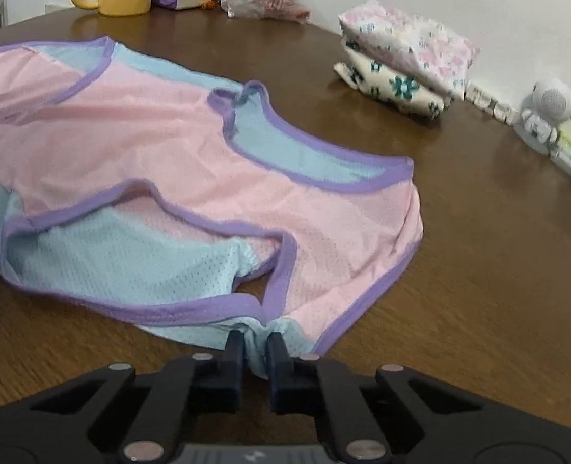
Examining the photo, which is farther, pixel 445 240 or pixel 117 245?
pixel 445 240

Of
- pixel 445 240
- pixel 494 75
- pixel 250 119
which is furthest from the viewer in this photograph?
pixel 494 75

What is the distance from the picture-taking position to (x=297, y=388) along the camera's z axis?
0.290 ft

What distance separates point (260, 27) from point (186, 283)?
548mm

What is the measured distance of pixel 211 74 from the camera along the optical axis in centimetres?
39.5

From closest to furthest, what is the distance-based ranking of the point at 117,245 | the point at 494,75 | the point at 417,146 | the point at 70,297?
the point at 70,297, the point at 117,245, the point at 417,146, the point at 494,75

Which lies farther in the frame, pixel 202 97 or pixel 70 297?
pixel 202 97

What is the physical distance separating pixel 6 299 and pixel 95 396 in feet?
0.470

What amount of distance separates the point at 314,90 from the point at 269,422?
0.370 m

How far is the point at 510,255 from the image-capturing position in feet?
0.981

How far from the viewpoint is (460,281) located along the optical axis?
25.7cm

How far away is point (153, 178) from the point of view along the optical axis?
244 mm

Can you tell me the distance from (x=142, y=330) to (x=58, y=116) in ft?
0.722

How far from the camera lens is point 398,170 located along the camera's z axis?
29.2 centimetres

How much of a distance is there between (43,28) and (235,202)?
493mm

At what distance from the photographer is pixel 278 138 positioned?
1.026ft

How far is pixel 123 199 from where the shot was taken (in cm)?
22.3

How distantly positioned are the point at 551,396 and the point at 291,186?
24.6cm

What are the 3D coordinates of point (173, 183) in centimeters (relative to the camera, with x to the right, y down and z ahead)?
(-7.4, -3.3, 24.5)

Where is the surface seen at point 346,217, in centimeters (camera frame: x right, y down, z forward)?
(4.1, -1.0, 25.8)

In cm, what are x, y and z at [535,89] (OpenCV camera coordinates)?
(44.0, -25.0, 52.5)

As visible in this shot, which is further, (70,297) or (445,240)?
(445,240)

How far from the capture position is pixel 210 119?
30.6cm
